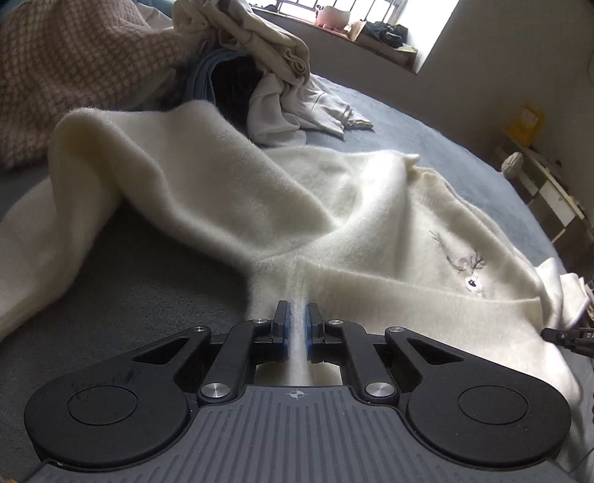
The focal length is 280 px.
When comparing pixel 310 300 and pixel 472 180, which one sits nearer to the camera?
pixel 310 300

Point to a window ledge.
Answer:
(385, 51)

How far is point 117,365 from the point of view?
64mm

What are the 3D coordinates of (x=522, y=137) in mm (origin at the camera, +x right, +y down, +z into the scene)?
(1379, -668, 1208)

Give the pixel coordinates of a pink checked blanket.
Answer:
(74,74)

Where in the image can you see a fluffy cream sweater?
[334, 207]

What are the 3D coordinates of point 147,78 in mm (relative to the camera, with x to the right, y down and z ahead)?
(-181, -199, 253)

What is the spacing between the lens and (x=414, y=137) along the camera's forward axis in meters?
0.606

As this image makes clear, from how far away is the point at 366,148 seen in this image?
42.6cm

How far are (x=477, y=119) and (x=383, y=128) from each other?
4.295 ft

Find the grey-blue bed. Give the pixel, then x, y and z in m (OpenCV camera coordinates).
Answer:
[141, 275], at (-0.102, 0.019, 0.159)

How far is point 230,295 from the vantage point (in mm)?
175

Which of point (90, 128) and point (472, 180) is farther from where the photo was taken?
point (472, 180)

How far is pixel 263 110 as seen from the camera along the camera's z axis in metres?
0.335

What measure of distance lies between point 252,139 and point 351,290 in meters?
0.221

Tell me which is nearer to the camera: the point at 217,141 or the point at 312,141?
the point at 217,141

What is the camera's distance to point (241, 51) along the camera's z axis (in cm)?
32.6

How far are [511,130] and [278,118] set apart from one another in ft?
5.800

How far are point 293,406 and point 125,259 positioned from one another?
0.514ft

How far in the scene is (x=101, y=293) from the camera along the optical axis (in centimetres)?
13.9

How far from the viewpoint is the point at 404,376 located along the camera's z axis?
77mm
